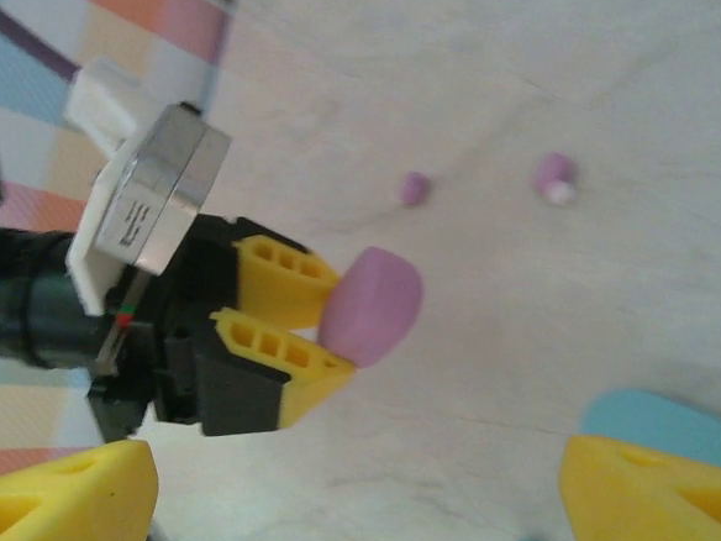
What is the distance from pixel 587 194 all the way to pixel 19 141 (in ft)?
2.203

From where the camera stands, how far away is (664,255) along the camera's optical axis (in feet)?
0.695

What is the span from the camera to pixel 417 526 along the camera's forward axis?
275 millimetres

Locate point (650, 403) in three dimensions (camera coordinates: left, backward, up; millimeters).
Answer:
(-109, -182, -50)

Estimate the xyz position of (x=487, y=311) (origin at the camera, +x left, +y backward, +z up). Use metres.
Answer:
(-0.071, -0.272, -0.023)

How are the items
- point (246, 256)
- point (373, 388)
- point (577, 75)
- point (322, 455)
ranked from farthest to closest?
point (322, 455) → point (373, 388) → point (577, 75) → point (246, 256)

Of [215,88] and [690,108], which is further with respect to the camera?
[215,88]

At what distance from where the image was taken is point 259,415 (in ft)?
0.632

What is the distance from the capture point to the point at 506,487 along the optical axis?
241 mm

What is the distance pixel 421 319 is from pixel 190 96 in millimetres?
609

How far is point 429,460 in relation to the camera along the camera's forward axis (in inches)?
11.01

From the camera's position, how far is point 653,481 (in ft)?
0.232

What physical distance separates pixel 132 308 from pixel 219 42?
711 millimetres

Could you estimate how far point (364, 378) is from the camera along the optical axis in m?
0.332

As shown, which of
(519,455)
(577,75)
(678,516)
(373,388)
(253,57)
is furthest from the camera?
(253,57)

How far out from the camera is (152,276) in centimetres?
18.8

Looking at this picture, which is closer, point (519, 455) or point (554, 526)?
point (554, 526)

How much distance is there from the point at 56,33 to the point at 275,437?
600mm

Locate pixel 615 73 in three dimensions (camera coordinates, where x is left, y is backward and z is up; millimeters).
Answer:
(-128, -246, 98)

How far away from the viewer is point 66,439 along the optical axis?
67.5cm

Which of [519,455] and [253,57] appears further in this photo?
[253,57]

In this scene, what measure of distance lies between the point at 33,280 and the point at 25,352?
30 millimetres

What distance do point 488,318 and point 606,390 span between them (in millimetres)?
72
